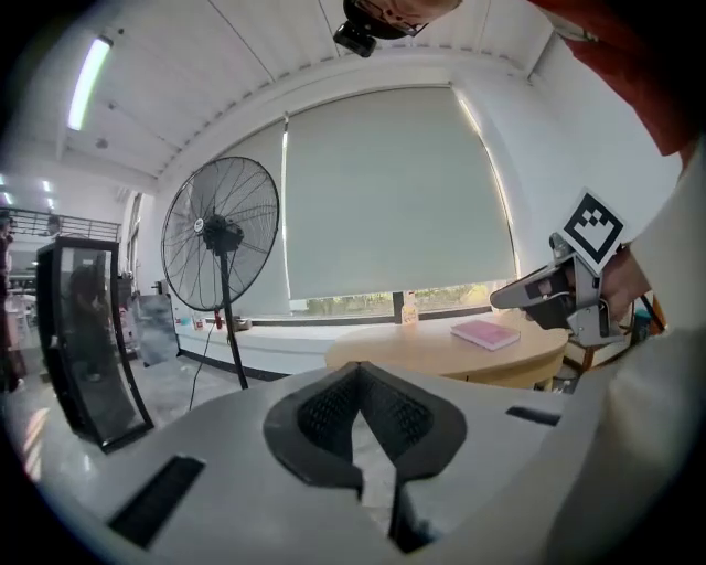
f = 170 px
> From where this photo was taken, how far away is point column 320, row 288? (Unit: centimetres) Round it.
120 centimetres
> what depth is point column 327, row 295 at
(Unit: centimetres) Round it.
120 centimetres
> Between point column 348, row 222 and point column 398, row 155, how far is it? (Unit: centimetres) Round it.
67 centimetres
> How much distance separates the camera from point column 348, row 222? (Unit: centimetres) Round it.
115 centimetres
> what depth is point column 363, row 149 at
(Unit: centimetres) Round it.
111 centimetres
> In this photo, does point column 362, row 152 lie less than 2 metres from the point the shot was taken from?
yes
